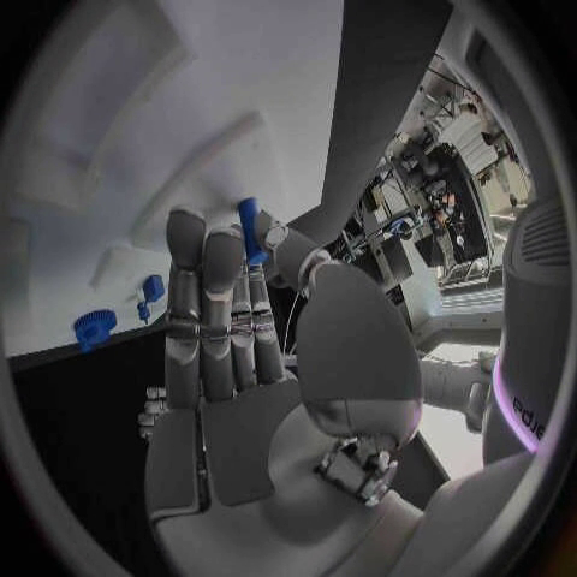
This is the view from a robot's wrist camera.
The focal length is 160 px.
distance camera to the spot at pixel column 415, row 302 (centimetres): 278.7
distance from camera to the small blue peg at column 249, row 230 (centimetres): 12.4
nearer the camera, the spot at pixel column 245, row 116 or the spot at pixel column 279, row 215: spot at pixel column 245, row 116
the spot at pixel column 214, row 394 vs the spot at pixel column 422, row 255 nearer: spot at pixel column 214, row 394
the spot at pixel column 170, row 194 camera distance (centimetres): 8.1
